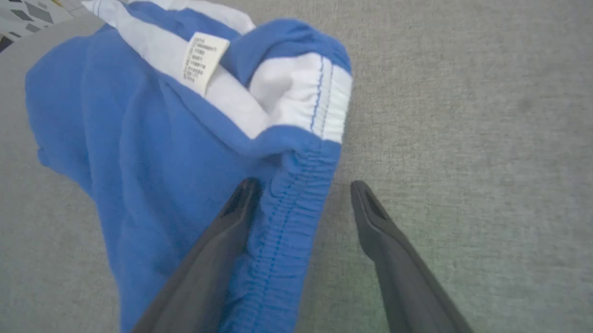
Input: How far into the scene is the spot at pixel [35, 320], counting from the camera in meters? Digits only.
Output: 0.145
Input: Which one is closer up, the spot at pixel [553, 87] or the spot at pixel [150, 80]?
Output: spot at pixel [553, 87]
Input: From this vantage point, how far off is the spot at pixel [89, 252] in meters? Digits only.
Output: 0.146
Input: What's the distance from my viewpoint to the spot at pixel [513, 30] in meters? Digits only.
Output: 0.120
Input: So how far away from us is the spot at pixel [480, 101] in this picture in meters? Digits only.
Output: 0.111
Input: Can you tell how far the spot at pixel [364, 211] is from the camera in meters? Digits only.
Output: 0.088
